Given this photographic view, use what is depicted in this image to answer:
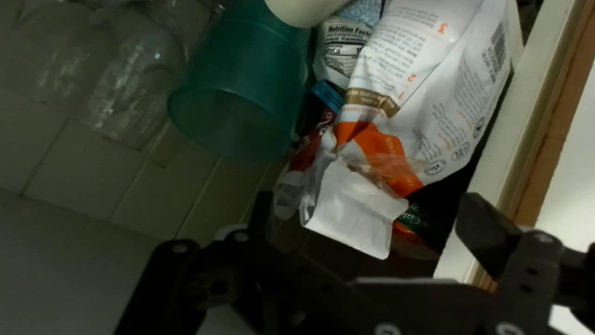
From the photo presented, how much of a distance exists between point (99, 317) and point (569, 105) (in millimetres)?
335

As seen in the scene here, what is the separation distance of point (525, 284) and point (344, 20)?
0.253 metres

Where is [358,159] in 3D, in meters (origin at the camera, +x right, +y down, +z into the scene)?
(0.034, -0.005, 0.197)

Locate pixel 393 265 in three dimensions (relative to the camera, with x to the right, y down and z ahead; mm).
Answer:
(164, 170, 598)

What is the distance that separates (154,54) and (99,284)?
171mm

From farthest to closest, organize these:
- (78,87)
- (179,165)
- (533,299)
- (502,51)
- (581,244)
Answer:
1. (179,165)
2. (78,87)
3. (502,51)
4. (581,244)
5. (533,299)

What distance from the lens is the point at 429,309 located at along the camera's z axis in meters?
0.086

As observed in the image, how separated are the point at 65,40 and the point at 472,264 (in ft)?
1.106

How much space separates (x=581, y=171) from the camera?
20.8cm

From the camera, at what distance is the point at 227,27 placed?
22.4 cm

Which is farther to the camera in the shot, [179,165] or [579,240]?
[179,165]

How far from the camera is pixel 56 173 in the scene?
0.330 metres

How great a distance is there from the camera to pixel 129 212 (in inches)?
15.18

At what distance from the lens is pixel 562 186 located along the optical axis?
210 mm

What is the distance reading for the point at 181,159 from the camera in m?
0.413

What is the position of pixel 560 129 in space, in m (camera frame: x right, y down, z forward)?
(0.172, -0.026, 0.225)

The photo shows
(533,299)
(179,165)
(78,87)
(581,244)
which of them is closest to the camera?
(533,299)

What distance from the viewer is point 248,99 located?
0.199m

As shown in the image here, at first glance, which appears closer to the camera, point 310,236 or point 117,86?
point 117,86

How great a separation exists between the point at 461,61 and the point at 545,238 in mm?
116

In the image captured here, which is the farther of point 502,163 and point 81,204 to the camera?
point 81,204

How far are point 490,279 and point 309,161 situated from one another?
0.514 ft

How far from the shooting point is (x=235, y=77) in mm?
201
